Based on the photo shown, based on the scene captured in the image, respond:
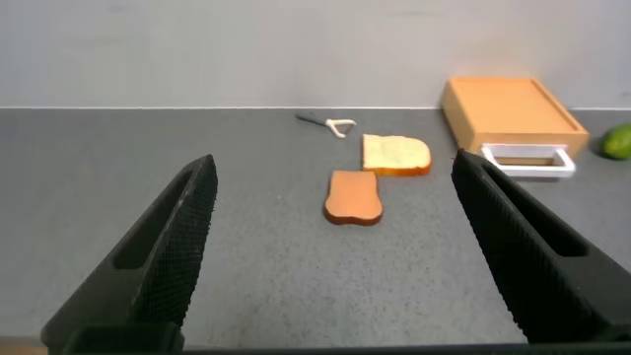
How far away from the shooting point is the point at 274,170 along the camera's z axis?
634mm

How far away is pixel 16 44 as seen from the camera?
74.8 centimetres

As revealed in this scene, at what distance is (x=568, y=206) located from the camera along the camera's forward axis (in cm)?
53.9

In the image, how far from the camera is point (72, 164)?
0.671 meters

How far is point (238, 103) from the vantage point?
31.66 inches

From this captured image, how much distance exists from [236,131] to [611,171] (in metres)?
0.759

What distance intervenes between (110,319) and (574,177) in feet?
2.466

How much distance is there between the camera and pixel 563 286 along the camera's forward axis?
6.8 cm

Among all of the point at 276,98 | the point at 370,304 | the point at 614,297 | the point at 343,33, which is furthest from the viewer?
the point at 276,98

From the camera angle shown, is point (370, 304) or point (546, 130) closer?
point (370, 304)

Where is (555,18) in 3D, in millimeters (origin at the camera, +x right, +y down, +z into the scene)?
(497, -319, 636)

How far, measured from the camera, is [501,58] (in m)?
0.695

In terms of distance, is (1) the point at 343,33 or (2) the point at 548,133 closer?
(2) the point at 548,133

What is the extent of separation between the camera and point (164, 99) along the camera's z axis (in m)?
0.810

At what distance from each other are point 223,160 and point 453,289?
1.567 feet

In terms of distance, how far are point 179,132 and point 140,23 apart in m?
0.251

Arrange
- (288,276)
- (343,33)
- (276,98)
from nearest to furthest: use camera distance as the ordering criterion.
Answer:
(288,276) → (343,33) → (276,98)

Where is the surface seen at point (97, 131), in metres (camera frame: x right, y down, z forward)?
(-0.507, -0.107, 0.755)

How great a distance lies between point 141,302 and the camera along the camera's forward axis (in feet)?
0.218

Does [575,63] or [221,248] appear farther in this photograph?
[575,63]

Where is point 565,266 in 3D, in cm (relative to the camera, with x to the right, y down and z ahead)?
(5.7, 2.0, 7.1)

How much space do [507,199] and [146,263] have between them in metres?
0.097

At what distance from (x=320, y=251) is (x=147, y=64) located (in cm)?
61.5
